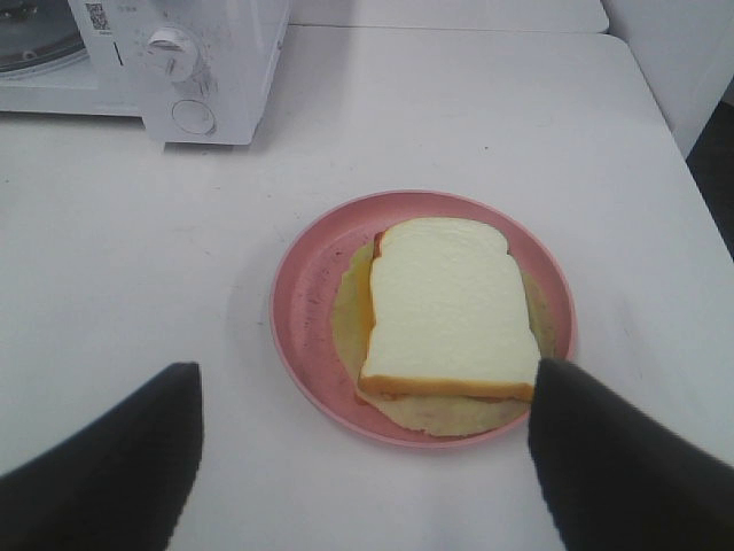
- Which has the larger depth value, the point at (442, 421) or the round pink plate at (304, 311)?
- The round pink plate at (304, 311) is more distant.
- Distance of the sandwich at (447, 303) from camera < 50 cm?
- yes
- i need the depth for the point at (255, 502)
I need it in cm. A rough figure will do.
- Estimated at 34 cm.
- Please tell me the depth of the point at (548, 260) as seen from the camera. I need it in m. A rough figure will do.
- Approximately 0.42 m.
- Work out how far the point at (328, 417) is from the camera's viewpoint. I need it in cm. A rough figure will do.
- The depth is 37 cm.
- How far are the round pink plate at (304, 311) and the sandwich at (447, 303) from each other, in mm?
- Close to 110 mm.
